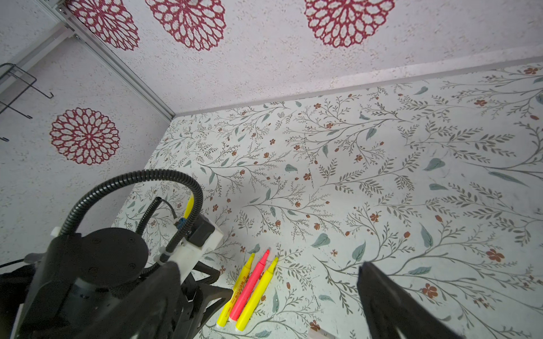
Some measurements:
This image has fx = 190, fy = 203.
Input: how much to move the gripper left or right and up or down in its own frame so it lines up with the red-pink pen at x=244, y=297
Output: left by 4.2 centimeters, down by 25.4 centimeters
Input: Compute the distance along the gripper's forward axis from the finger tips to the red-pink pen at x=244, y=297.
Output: 13.6 centimeters
